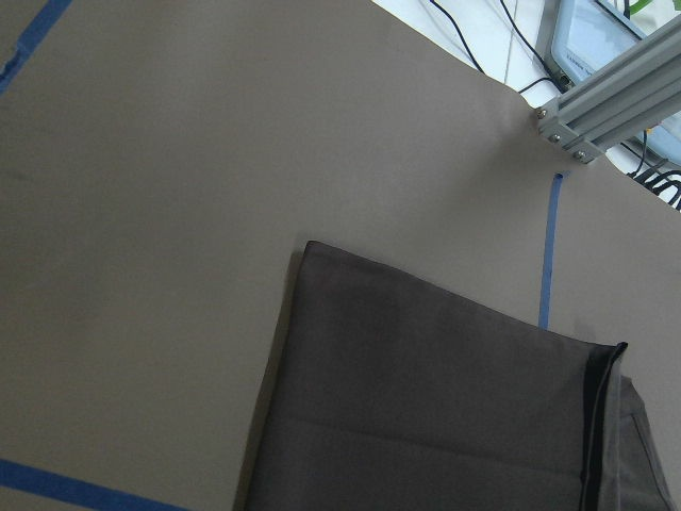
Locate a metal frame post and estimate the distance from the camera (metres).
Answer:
[607,96], 0.406 metres

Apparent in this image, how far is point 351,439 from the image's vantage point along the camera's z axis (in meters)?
0.292

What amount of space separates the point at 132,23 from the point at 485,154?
0.284 meters

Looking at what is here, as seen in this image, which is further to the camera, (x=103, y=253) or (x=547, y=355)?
(x=547, y=355)

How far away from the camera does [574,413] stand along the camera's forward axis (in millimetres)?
380

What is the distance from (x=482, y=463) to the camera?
328 millimetres

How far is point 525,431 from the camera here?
0.353 metres

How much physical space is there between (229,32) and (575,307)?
34.6 centimetres

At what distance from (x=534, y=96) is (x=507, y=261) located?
0.360m

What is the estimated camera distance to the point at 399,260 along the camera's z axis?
0.348 m

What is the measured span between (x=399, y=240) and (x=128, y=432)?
20.8 cm

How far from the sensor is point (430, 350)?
0.336 metres

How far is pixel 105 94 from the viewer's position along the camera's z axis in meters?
0.288

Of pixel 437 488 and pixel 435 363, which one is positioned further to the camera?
pixel 435 363

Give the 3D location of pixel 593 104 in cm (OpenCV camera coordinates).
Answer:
(21.3, -13.0, 41.8)

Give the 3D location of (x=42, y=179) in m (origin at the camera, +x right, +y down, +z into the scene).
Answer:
(-0.157, -0.041, 0.259)

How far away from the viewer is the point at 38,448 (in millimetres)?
224

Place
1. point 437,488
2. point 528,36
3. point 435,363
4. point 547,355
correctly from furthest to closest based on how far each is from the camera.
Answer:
point 528,36 → point 547,355 → point 435,363 → point 437,488
